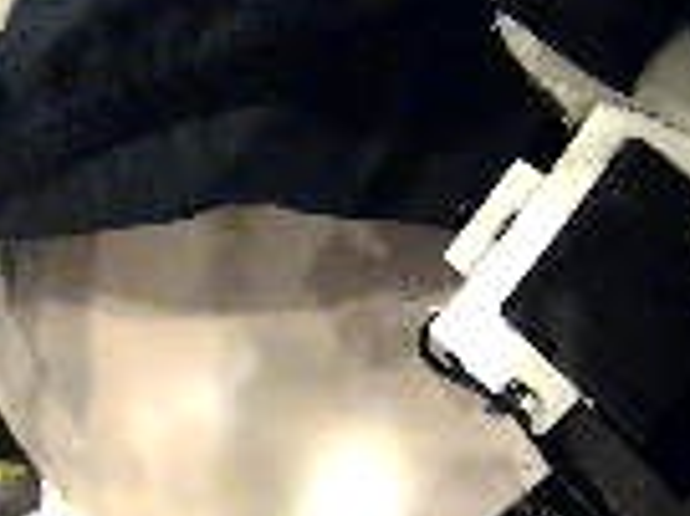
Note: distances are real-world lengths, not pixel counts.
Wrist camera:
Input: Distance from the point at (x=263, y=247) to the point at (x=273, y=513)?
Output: approximately 13.2 cm
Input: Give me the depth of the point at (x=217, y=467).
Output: approximately 17.3 cm
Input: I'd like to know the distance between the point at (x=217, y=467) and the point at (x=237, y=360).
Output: approximately 6.3 cm
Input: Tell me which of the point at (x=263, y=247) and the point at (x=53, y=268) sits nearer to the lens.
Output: the point at (x=263, y=247)
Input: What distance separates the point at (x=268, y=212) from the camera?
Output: approximately 17.1 cm
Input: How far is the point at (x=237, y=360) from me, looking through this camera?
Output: approximately 17.2 cm
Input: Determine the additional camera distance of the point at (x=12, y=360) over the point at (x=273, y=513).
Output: approximately 8.4 cm
